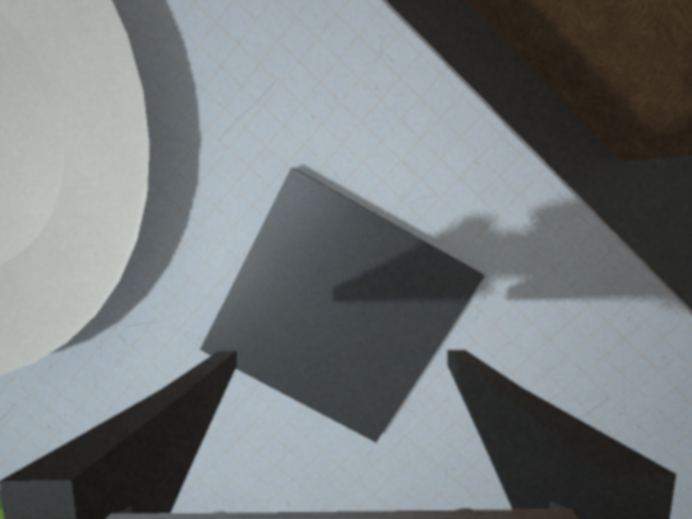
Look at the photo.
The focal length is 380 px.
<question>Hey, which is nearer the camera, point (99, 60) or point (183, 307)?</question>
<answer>point (99, 60)</answer>
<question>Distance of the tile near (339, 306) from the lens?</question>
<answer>19.8 centimeters</answer>
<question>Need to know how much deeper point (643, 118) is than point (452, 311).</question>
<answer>42.0 centimeters</answer>
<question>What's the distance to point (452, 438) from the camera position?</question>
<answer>21.7 centimeters</answer>
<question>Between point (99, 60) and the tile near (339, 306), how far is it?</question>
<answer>15.9 centimeters</answer>
